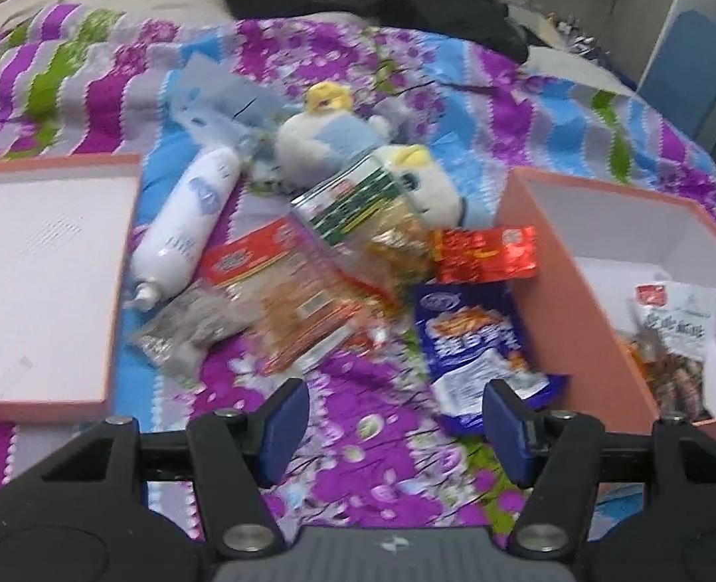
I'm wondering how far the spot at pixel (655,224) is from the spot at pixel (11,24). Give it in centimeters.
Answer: 120.3 cm
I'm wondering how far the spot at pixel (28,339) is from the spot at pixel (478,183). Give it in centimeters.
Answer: 59.5 cm
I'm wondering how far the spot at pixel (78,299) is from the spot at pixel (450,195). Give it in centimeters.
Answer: 39.2 cm
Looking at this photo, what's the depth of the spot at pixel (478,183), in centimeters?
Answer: 68.2 cm
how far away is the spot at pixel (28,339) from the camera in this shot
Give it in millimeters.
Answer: 374 mm
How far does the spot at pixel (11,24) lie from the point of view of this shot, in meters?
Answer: 0.705 m
